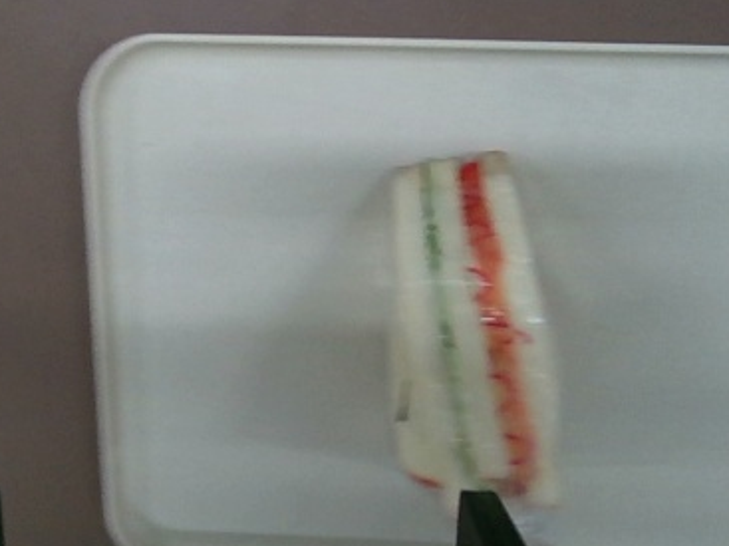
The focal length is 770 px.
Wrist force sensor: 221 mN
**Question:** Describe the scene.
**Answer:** A wedge-shaped sandwich with white bread and layers of green and red-orange filling lies on a pale tray with rounded corners. The tray sits on a plain brownish surface, and a dark gripper tip shows at the bottom edge. The image is slightly blurry.

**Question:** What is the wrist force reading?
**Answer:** 221 mN

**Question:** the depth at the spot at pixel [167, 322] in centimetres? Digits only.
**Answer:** 36.1

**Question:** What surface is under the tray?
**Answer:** The tray rests on a plain, brownish surface.

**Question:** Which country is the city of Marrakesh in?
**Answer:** Marrakesh is in Morocco.

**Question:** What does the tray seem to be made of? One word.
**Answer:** Plastic

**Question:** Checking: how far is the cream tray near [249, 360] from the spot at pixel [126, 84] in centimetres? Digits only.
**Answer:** 14.0

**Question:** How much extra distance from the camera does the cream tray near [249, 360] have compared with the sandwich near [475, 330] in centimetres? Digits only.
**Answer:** 6.5

